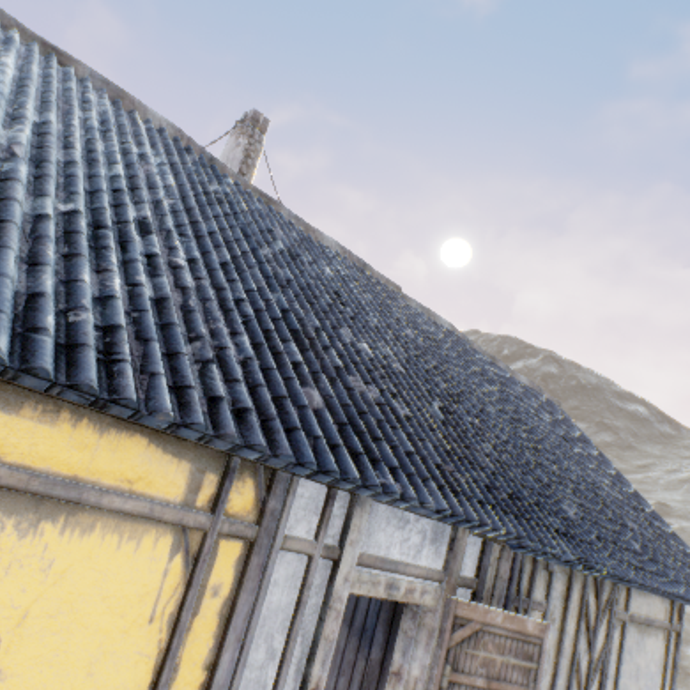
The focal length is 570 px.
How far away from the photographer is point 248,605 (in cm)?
357

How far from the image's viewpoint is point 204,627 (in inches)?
133

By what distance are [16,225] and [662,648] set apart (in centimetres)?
1018

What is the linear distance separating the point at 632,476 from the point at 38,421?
9215 cm

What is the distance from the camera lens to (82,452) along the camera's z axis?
9.08ft

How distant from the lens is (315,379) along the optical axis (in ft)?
13.1

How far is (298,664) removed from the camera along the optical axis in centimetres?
395

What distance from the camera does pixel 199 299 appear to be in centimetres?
355

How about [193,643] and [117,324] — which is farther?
[193,643]

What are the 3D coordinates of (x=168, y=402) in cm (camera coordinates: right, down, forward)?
(-78, 25, 243)

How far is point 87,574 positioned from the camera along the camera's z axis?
2833 mm

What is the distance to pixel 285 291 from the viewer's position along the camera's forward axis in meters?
4.91

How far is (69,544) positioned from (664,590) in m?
6.76

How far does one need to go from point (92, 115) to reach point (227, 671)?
4297mm

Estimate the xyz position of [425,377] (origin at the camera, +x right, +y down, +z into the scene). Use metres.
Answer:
(0.82, 0.32, 6.26)

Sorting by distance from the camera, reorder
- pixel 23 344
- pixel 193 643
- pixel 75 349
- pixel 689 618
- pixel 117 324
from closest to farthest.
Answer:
pixel 23 344
pixel 75 349
pixel 117 324
pixel 193 643
pixel 689 618

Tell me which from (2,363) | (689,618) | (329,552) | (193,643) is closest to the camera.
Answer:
(2,363)

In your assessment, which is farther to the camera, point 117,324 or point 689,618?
point 689,618

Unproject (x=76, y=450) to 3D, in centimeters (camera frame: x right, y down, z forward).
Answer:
(-136, 53, 275)

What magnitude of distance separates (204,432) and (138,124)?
4075mm

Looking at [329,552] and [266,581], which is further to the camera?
[329,552]

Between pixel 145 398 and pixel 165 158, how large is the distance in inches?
145

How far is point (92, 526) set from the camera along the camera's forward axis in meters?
2.84
